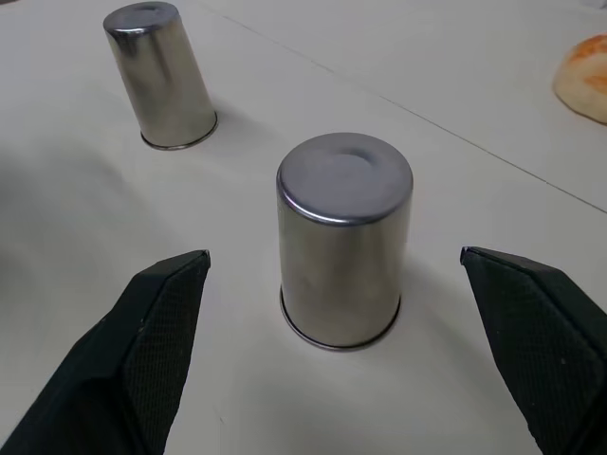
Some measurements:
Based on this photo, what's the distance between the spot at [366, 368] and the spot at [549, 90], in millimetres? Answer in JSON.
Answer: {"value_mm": 277}
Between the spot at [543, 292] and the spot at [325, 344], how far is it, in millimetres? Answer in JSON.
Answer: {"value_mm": 112}
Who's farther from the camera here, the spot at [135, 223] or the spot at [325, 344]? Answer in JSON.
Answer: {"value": "spot at [135, 223]"}
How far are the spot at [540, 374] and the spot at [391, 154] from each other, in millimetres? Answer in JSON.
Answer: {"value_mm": 85}
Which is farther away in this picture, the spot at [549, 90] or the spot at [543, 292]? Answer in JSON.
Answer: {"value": "spot at [549, 90]"}
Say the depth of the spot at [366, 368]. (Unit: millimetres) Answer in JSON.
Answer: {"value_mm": 160}
